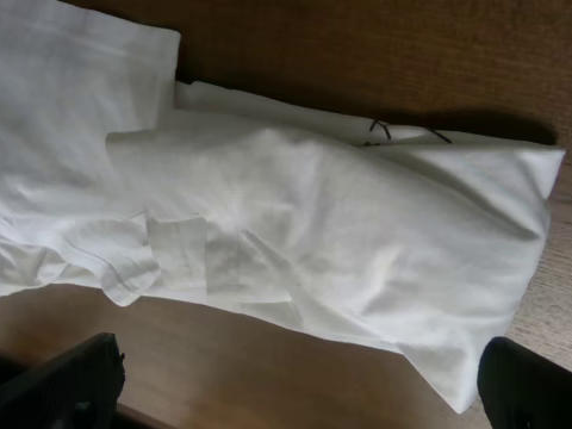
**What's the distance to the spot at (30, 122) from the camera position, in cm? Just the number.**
27.7

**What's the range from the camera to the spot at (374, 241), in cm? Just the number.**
19.7

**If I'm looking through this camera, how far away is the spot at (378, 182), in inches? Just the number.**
7.4

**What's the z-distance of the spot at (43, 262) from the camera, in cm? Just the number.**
33.2

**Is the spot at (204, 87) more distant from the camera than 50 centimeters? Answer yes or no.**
No

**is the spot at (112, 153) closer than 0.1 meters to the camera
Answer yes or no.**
No

